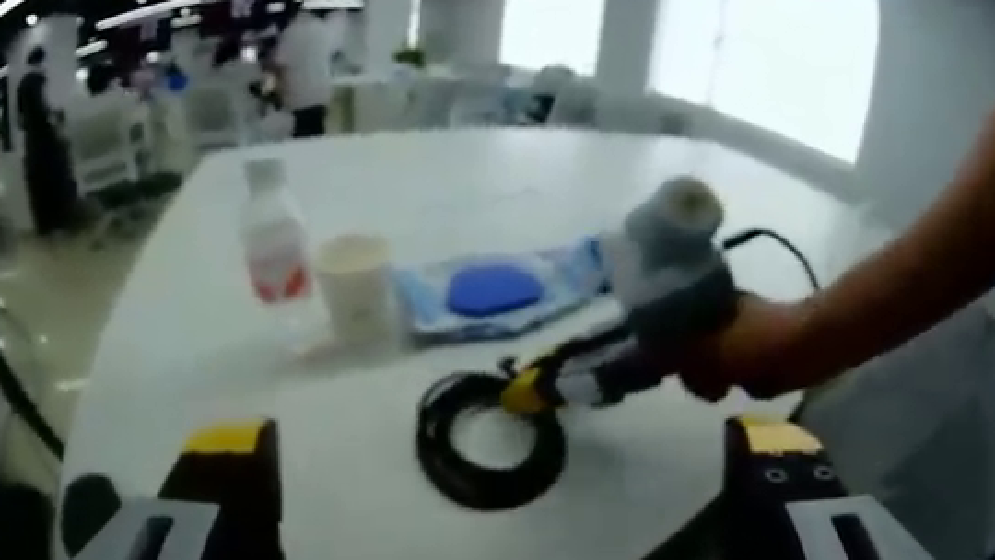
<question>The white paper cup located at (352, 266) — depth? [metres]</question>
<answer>0.301 metres.</answer>
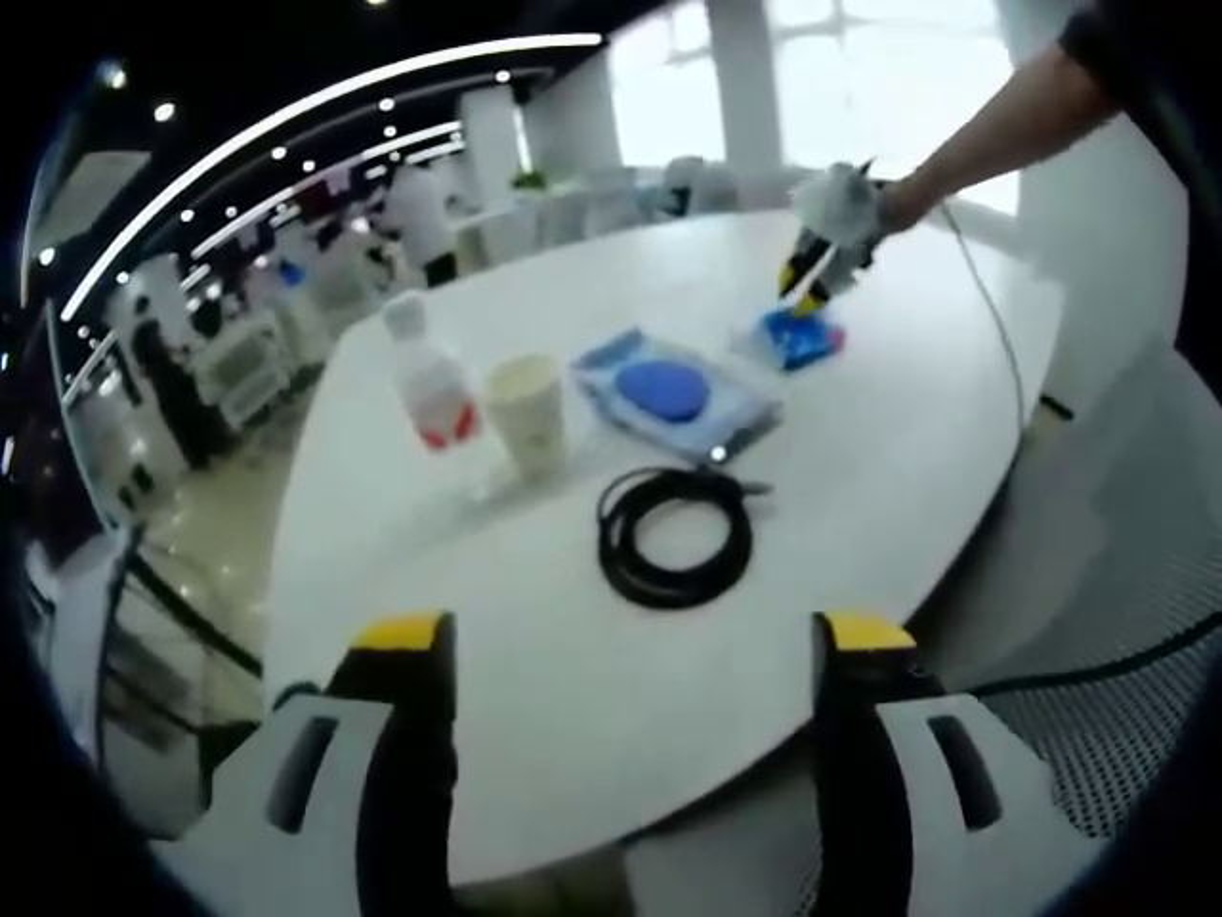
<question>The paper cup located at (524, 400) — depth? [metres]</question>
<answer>0.292 metres.</answer>
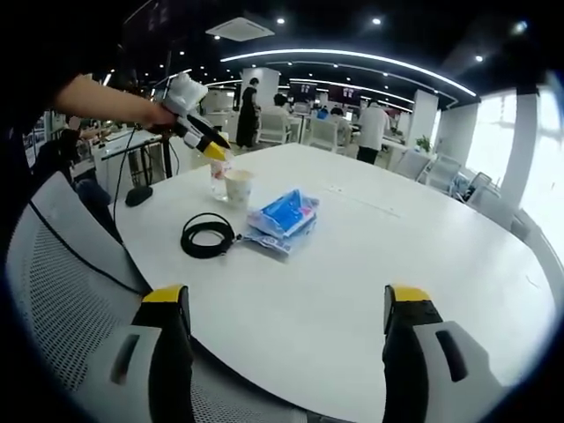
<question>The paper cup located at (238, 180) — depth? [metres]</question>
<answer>0.415 metres.</answer>
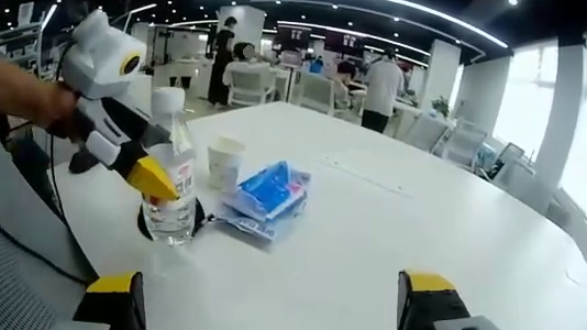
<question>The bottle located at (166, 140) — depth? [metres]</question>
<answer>0.199 metres.</answer>
